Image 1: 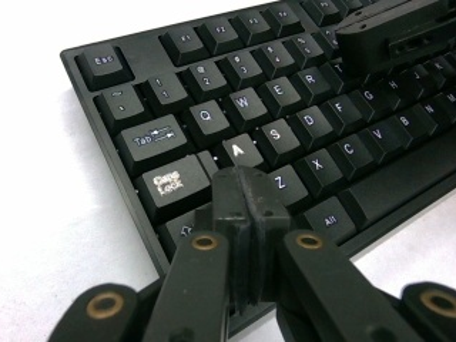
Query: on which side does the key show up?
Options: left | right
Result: left
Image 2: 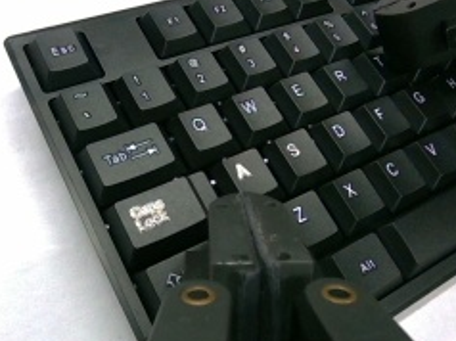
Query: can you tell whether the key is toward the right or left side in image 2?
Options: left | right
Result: left
